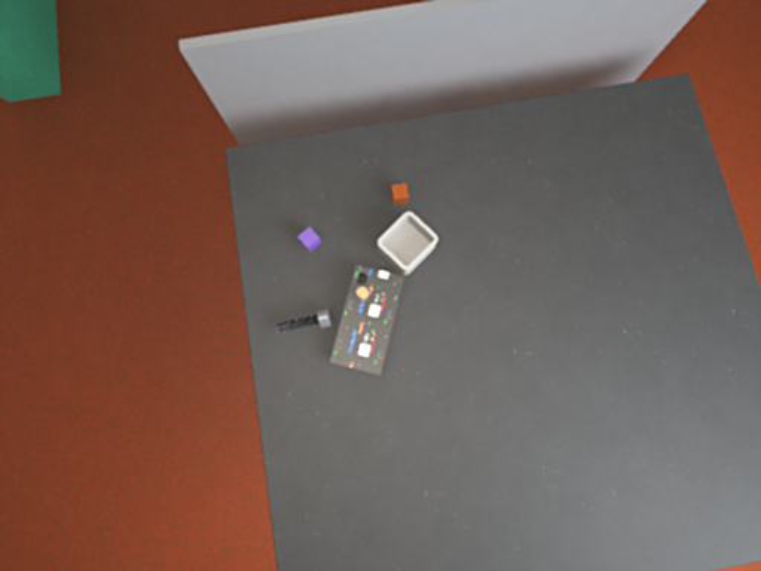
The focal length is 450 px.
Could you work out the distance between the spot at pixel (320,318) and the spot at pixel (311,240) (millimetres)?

156

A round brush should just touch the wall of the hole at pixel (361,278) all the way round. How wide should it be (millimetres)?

22

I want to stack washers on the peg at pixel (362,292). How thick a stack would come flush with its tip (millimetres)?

28

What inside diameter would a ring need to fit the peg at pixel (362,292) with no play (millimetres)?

20

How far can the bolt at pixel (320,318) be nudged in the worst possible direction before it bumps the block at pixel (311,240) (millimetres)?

119

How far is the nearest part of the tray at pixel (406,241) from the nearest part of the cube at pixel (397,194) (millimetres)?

35

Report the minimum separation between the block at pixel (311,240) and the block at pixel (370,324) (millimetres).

87

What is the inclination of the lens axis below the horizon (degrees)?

80

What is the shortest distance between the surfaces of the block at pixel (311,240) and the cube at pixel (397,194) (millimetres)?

164

